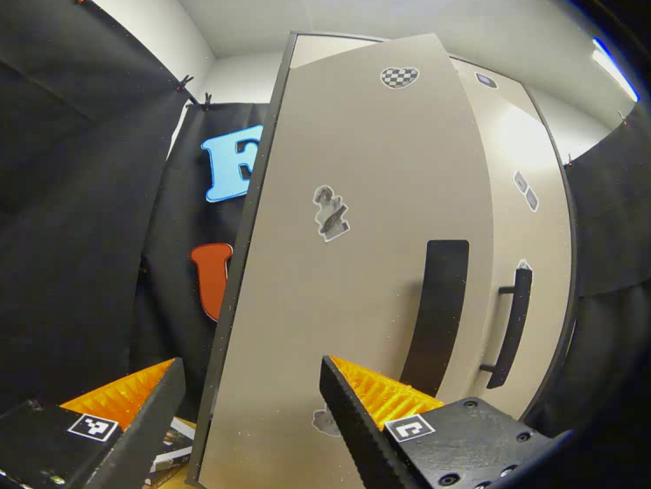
- How much further from the camera does pixel column 165, row 89 appear to be than pixel column 348, row 372 in cm?
- 61.0cm.
- Identify whichever of pixel column 349, row 43 and pixel column 64, row 260 lies farther from the camera.
- Pixel column 64, row 260.
- Tell me how far into the scene pixel column 232, row 134 sits, measured from the camera. Answer in cm.
- 89.2cm.
- Estimate the distance from the camera to pixel column 321, row 186. Answer in cm.
- 27.8cm.
- Depth estimate for pixel column 147, row 143, please. Answer in cm.
- 71.3cm.
